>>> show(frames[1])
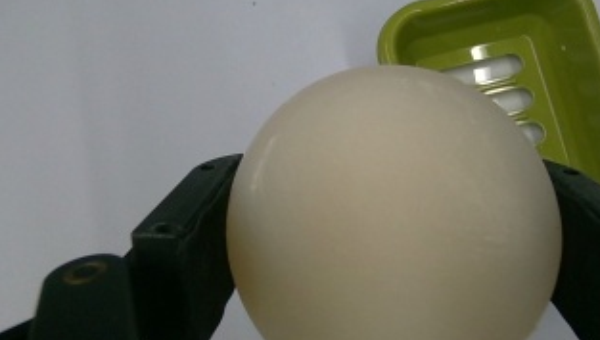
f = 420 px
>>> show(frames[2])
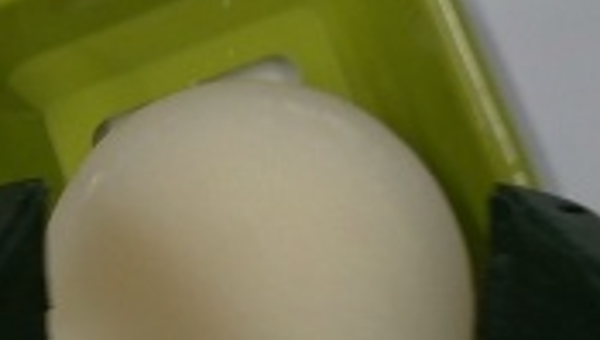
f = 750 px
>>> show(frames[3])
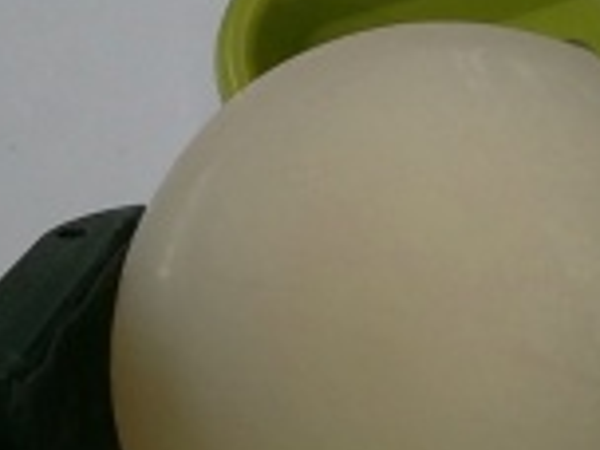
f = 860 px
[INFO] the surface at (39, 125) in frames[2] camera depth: 13.8 cm
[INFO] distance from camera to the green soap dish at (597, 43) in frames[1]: 15.7 cm
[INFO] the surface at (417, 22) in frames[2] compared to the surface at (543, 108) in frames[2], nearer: the surface at (417, 22) in frames[2]
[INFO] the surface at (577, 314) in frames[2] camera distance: 8.1 cm
